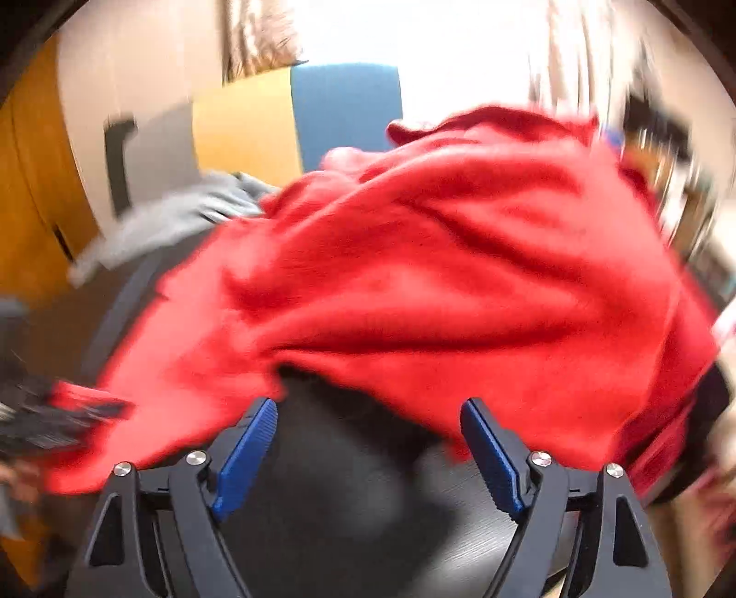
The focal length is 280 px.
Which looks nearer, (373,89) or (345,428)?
(345,428)

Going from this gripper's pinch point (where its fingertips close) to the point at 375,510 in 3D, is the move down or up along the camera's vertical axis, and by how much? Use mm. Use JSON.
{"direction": "down", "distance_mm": 66}

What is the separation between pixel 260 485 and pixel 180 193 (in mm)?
932

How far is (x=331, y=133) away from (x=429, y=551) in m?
1.076

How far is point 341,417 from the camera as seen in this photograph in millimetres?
173

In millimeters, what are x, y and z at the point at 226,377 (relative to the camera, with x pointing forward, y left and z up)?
(198, 109, -43)

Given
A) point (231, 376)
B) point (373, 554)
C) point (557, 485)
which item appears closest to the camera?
point (557, 485)

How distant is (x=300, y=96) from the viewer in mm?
729

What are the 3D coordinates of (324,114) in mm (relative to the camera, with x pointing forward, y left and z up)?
(786, 148, 724)

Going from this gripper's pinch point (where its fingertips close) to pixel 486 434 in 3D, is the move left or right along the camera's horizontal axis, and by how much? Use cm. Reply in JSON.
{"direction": "right", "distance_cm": 4.1}

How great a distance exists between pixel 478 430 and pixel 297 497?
110 millimetres

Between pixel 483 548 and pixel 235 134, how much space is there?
1135 millimetres

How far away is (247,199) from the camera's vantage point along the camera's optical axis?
2.597ft

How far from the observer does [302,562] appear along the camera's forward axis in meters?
0.109

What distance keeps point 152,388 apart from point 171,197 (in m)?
0.815

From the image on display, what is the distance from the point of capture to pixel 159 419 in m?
0.168

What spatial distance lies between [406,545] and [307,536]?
0.177 feet

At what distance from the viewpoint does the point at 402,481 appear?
0.461ft

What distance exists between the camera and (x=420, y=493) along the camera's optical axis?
0.134m

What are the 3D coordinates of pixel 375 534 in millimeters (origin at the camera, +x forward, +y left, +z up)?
(120, -5, -113)

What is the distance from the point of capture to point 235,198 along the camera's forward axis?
29.68 inches

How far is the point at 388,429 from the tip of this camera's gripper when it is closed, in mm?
47

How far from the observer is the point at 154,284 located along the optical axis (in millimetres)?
319

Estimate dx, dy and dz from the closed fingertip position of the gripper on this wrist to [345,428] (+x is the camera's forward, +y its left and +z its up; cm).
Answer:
(3.8, 1.4, -3.0)

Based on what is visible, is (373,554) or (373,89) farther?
(373,89)

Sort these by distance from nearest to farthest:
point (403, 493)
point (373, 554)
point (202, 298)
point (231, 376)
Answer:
point (373, 554) < point (403, 493) < point (231, 376) < point (202, 298)

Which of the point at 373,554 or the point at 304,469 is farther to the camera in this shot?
the point at 304,469
